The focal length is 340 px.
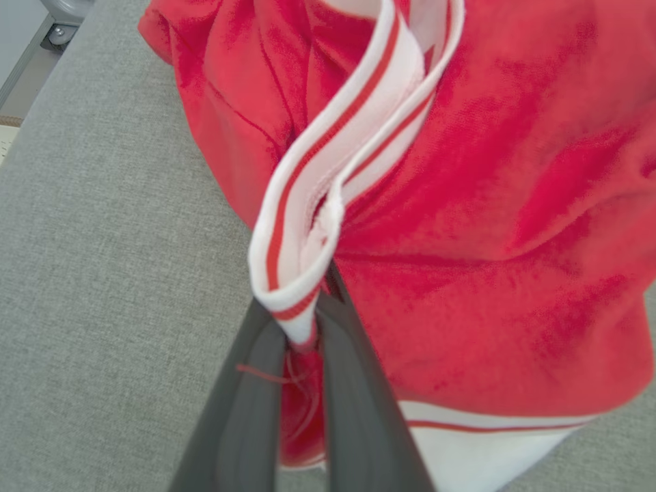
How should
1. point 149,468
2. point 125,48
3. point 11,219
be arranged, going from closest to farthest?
point 149,468
point 11,219
point 125,48

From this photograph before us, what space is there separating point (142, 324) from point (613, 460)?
0.20 meters

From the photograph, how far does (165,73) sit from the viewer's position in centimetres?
16.9

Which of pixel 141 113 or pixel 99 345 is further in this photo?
pixel 141 113

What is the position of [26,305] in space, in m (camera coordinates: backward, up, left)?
(-0.143, -0.029, 0.145)

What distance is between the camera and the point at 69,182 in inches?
6.18

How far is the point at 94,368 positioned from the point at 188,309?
49 mm

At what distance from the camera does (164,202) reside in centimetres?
15.0

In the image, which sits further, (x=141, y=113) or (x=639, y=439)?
(x=141, y=113)

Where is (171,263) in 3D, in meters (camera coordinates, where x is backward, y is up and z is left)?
(-0.143, -0.008, 0.070)

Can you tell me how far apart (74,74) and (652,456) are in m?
0.34

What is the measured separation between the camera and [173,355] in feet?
0.44

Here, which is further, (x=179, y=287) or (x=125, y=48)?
(x=125, y=48)

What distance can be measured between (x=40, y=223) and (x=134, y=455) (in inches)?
4.80

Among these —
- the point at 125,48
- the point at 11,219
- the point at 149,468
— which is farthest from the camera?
the point at 125,48

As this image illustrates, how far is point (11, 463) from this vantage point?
12.8cm

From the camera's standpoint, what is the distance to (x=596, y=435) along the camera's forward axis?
13.5 cm

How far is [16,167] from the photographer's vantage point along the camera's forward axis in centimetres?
16.3

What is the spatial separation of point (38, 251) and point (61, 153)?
2.15 inches

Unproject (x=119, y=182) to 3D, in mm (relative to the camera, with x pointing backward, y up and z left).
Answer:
(-155, 32, 104)

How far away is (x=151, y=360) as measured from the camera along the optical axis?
0.13 metres

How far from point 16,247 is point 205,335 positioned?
0.12 meters

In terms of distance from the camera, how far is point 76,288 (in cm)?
14.3
